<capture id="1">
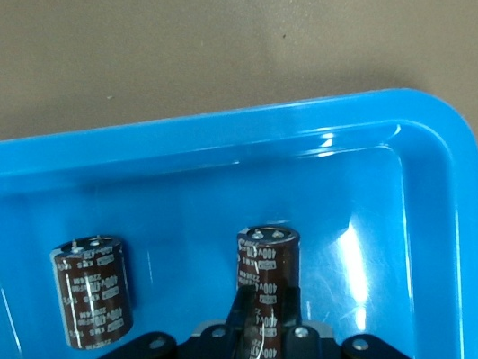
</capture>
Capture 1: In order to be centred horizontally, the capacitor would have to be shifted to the right.
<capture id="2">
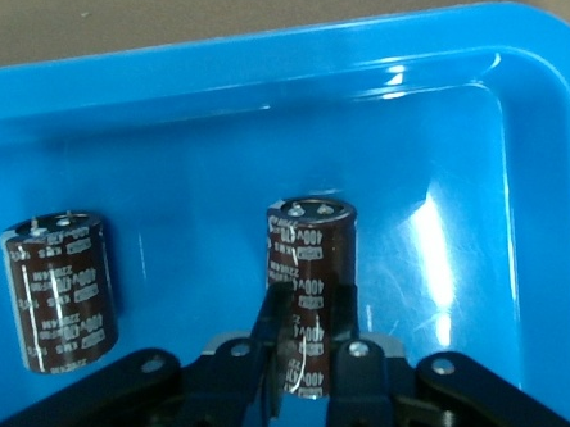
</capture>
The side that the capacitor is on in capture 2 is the left.
